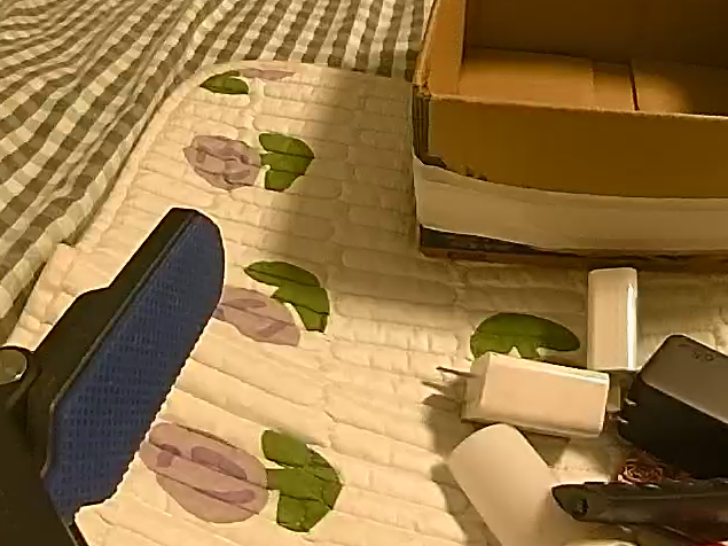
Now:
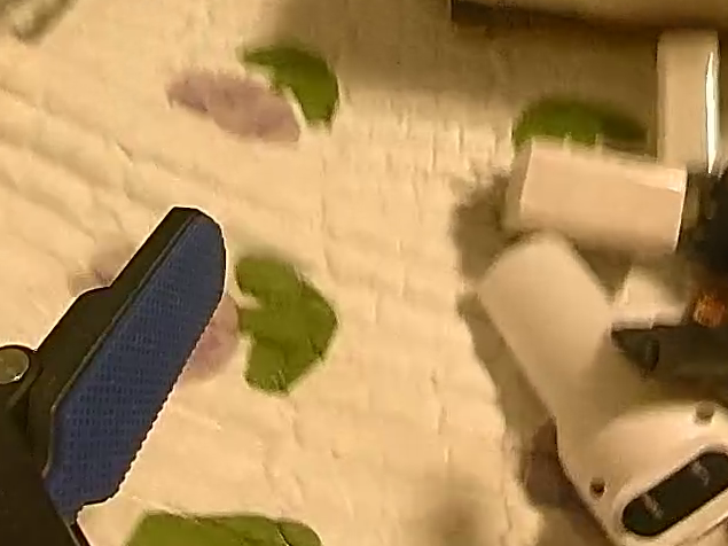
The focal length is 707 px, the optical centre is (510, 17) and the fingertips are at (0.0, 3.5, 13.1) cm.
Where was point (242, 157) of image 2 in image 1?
[256, 355]
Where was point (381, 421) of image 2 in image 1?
out of view
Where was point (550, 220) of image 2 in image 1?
[503, 413]
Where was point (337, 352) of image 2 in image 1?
[342, 505]
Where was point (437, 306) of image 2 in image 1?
[415, 473]
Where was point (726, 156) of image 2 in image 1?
[643, 358]
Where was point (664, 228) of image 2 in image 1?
[592, 417]
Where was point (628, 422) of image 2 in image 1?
out of view
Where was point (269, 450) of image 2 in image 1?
out of view
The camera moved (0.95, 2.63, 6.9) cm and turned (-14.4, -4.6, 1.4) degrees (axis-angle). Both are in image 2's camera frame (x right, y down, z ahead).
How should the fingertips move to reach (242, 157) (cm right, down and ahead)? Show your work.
In image 1: (256, 355)
Lens distortion: too large to triangulate
Depth by eye ≈ 22.0 cm
Right of the camera ≈ -8.9 cm
Down from the camera ≈ 4.6 cm
Offset = (right, down, depth) - fingertips = (-8.9, 4.6, 22.0) - (0.0, 3.5, 13.1) = (-8.9, 1.1, 8.9) cm
Between the fingers? no
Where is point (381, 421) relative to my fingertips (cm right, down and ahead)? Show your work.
In image 1: out of view, so can't triangulate
Depth by eye ≈ 16.4 cm
Right of the camera ≈ -3.4 cm
Down from the camera ≈ 10.7 cm
Offset = (right, down, depth) - fingertips = (-3.4, 10.7, 16.4) - (0.0, 3.5, 13.1) = (-3.4, 7.2, 3.3) cm
Between the fingers? no
